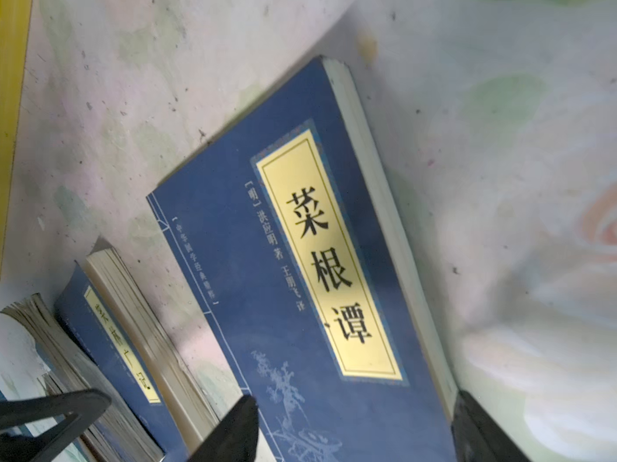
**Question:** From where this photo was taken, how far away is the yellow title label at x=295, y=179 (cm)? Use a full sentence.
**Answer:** The yellow title label at x=295, y=179 lies at roughly 10.5cm from the camera.

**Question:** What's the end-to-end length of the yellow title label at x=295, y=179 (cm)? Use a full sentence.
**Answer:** Along its longest axis, the yellow title label at x=295, y=179 measures 8.8cm.

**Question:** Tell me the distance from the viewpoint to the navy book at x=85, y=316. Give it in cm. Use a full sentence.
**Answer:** The navy book at x=85, y=316 has a depth from the camera of 23.9cm.

